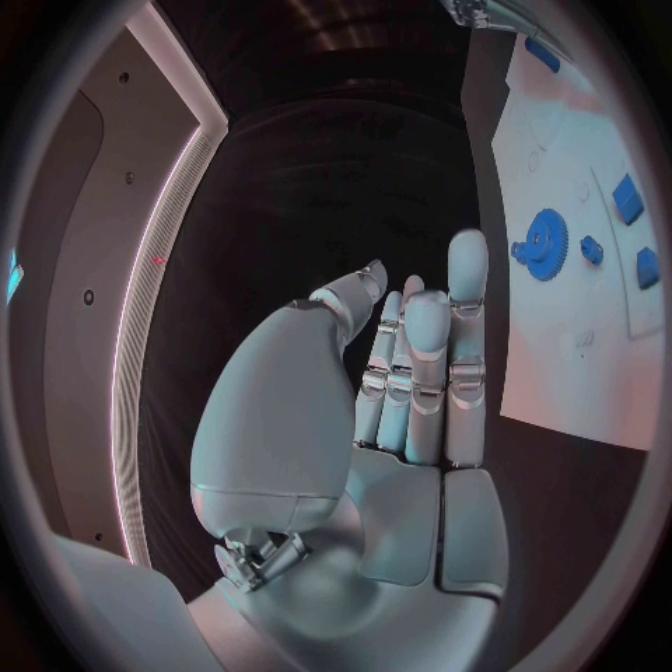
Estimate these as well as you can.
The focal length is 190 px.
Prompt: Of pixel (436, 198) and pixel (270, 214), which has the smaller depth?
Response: pixel (436, 198)

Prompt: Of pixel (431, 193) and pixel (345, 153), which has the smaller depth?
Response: pixel (431, 193)

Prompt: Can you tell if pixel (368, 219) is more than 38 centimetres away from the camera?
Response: yes

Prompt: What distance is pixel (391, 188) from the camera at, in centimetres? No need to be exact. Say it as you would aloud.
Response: sixty-three centimetres

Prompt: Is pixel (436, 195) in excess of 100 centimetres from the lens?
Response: no

